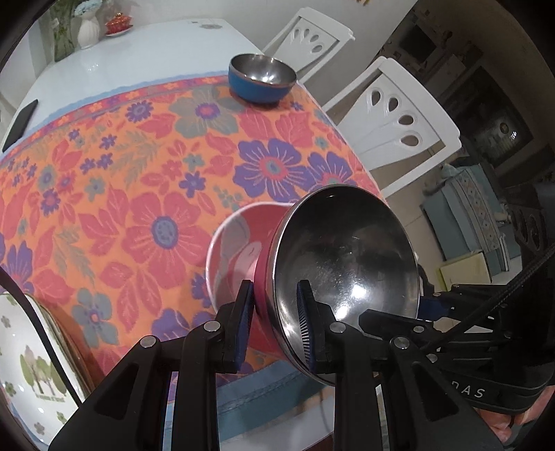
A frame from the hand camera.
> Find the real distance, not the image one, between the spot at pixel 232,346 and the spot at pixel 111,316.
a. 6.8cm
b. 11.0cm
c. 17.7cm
c
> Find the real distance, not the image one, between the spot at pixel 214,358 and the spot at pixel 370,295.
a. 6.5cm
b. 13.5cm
b
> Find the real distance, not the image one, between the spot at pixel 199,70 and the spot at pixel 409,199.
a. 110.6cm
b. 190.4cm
b
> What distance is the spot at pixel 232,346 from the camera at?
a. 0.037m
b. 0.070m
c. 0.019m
b
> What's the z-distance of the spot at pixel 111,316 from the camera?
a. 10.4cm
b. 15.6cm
b
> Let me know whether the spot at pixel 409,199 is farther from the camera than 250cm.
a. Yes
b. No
b
